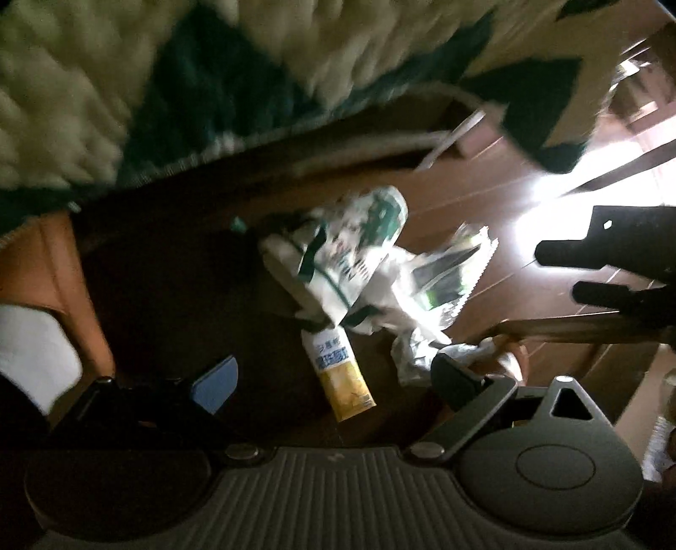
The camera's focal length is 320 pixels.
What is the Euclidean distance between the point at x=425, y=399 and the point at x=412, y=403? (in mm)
20 mm
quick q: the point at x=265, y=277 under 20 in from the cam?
Yep
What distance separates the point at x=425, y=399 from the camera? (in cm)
40.1 cm
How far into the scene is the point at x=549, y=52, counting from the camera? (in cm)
14.5 cm
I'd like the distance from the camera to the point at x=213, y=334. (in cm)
34.9 cm
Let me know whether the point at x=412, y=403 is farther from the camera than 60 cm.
Nope
